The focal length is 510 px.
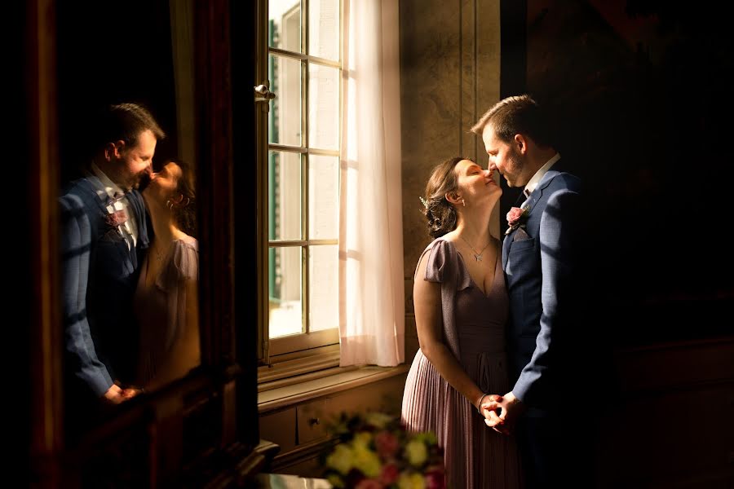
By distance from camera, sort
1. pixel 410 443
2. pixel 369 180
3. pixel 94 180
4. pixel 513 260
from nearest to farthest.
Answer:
pixel 94 180, pixel 410 443, pixel 513 260, pixel 369 180

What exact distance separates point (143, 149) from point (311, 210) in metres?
1.44

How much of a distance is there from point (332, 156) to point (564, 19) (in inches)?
48.3

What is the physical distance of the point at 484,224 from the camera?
1955 millimetres

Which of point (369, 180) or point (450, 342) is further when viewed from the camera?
point (369, 180)

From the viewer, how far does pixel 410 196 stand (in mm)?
2627

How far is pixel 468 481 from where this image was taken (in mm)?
1809

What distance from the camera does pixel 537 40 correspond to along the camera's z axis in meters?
2.32

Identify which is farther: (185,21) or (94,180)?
(185,21)

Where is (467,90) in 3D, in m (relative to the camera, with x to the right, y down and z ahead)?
(0.50, -0.76, 2.52)

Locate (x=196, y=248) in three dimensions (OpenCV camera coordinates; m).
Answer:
(-0.41, 0.01, 1.21)

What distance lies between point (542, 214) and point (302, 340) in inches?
48.2

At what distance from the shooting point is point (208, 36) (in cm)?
122

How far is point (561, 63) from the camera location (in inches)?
90.0

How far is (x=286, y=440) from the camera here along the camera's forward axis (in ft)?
6.88

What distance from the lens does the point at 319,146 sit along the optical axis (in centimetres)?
246

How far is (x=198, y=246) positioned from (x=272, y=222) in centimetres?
208

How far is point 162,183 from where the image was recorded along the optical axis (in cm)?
109

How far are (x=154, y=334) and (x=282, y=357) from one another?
4.28 feet

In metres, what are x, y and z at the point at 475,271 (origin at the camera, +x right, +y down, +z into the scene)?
(0.40, 0.10, 1.89)

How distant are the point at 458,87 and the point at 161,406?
207 cm

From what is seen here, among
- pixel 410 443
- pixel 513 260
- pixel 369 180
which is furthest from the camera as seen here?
pixel 369 180
